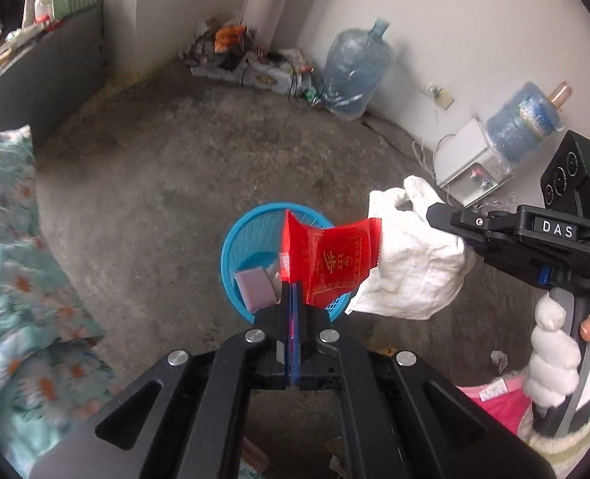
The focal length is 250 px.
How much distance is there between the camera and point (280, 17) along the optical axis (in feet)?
2.528

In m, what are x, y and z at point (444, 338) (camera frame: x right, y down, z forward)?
(0.557, 0.377, 0.743)

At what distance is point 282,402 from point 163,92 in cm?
113.3

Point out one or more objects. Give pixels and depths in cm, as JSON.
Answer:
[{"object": "blue basket", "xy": [232, 250], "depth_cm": 43.5}, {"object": "red wrapper", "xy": [331, 264], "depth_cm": 13.9}]

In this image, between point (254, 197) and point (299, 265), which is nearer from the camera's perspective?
point (299, 265)

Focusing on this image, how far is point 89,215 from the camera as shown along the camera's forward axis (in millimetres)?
521

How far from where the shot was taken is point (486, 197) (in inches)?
39.58

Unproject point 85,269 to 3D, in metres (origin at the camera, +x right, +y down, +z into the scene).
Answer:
(-0.560, 0.088, 0.474)

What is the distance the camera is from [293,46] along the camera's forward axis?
96.1 centimetres

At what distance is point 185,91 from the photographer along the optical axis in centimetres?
77.6

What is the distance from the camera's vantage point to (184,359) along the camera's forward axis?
2.67 inches

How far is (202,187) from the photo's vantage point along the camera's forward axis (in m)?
0.669

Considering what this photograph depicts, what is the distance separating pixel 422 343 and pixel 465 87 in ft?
3.757

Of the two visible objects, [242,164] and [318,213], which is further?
[242,164]

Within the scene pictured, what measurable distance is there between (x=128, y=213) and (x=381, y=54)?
3.456 ft

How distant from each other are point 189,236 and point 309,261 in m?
0.555

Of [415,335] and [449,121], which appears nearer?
[415,335]

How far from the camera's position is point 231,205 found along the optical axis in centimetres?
67.8
